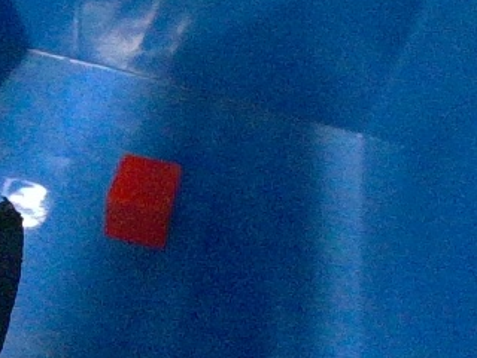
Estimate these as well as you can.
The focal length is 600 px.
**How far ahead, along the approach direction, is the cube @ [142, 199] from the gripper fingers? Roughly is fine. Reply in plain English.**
Along the tool axis, the cube @ [142, 199] sits beyond the tool tip by 18 cm.

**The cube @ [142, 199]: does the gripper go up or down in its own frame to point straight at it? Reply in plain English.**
To aim directly at the cube @ [142, 199], the end effector must shift, in its own frame, down.

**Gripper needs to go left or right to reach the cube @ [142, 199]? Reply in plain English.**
Relative to my fingers, the cube @ [142, 199] is on my left.

